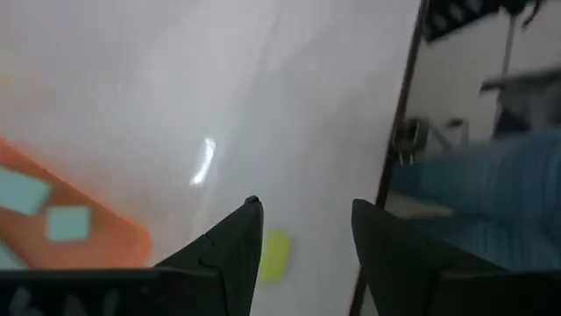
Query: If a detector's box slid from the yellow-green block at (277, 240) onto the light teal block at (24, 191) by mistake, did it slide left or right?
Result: left
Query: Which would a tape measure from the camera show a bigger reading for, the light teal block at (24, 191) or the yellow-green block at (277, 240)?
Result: the yellow-green block
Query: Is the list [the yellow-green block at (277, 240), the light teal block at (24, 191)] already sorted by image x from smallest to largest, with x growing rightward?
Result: no
